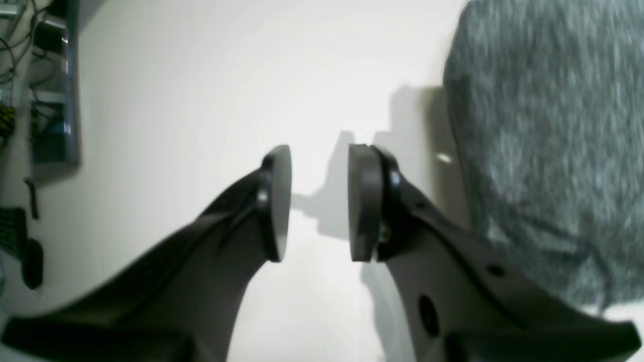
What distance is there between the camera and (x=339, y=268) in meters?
0.194

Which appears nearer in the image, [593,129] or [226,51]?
[593,129]

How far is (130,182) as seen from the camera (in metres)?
0.367

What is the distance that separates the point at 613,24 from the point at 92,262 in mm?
625

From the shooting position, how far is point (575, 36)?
10.2cm

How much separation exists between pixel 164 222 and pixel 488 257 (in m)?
0.346

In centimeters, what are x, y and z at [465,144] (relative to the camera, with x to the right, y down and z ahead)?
(6.5, -1.9, 12.9)

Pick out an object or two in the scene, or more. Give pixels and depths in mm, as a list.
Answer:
- T-shirt [543,151]: 109 mm

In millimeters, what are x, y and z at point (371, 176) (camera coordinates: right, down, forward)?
(14, -2, 87)

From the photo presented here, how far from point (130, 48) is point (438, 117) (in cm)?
41.4

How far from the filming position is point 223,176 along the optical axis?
26.0 cm

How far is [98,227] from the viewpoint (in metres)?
0.427

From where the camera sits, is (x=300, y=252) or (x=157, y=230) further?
(x=157, y=230)

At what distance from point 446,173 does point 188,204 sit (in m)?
0.258

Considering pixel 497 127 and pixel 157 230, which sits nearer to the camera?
pixel 497 127

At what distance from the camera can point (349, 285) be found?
0.622 feet

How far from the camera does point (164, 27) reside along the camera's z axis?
1.035 ft

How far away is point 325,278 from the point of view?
20.0cm
